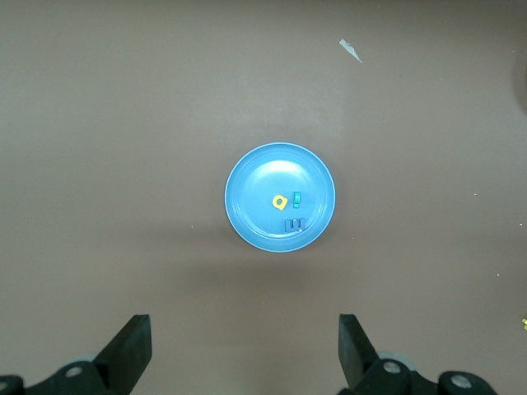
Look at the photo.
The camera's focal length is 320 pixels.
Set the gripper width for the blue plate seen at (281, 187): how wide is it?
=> approx. 0.196 metres
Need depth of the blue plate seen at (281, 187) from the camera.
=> approx. 0.587 metres
